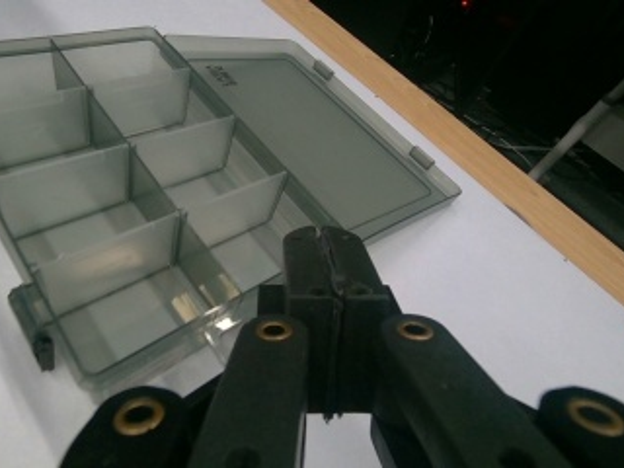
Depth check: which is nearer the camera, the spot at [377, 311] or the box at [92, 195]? the spot at [377, 311]
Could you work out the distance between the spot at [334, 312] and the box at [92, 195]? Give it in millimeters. Roughly 177 mm in a straight line.
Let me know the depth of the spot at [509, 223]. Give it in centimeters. About 32.7 cm.
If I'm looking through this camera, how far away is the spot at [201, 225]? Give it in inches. Maybe 8.1 in.
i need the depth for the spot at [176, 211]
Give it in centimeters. Looks like 18.5 cm.
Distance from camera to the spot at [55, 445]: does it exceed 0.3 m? no
